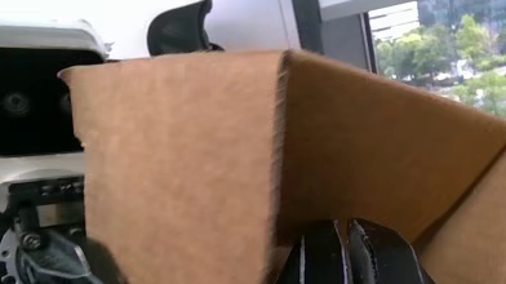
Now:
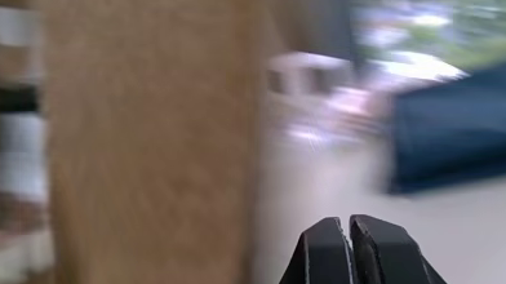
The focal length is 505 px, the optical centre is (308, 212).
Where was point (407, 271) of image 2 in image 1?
on the gripper
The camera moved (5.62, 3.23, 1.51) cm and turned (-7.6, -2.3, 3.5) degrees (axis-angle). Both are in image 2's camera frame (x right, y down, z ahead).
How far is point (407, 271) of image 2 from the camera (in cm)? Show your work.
Match in image 1: it moves with the camera, so can't triangulate
Depth by eye ~ 7.2 cm
